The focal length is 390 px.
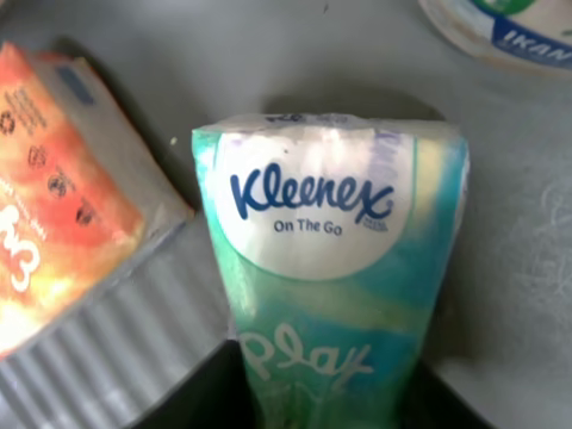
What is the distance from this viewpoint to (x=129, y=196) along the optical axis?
9.2 centimetres

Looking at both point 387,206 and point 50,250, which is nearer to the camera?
point 387,206

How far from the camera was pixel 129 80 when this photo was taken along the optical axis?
0.108 m

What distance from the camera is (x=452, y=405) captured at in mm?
58

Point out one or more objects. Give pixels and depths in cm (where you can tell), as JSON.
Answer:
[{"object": "white round container", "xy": [560, 30]}, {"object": "Kleenex pack", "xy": [334, 227], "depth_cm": 6.3}, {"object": "orange tissue pack", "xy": [24, 227], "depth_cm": 9.7}]

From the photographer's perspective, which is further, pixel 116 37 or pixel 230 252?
pixel 116 37

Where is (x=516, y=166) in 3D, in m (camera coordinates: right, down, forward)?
(0.052, -0.011, 0.083)

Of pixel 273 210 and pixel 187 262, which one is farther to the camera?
pixel 187 262

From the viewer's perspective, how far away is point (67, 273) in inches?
3.79

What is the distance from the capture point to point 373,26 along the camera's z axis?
0.279ft

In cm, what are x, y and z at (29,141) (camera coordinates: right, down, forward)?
(-5.6, -1.6, 9.0)

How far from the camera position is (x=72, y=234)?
9.3 cm

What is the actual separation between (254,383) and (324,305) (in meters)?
0.021

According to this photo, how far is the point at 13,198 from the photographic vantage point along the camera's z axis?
0.314 feet

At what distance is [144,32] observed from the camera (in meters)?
0.103

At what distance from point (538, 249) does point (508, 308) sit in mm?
16

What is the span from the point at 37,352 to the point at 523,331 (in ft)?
0.527

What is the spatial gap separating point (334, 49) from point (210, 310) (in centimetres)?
8.1
